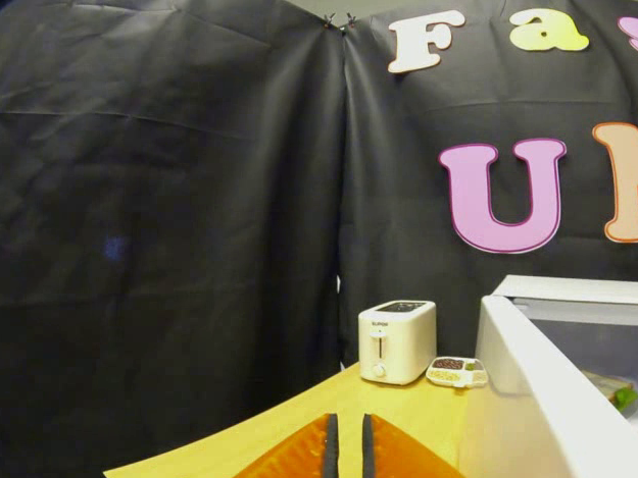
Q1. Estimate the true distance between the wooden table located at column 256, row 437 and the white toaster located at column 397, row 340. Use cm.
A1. ~32.7 centimetres

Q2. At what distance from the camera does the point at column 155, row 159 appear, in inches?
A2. ~21.6 inches

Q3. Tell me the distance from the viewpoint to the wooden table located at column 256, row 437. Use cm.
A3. ~38.3 centimetres

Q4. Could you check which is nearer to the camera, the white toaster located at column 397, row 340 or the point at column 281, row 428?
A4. the point at column 281, row 428

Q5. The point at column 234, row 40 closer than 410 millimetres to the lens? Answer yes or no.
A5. no

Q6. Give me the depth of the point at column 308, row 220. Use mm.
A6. ~840 millimetres

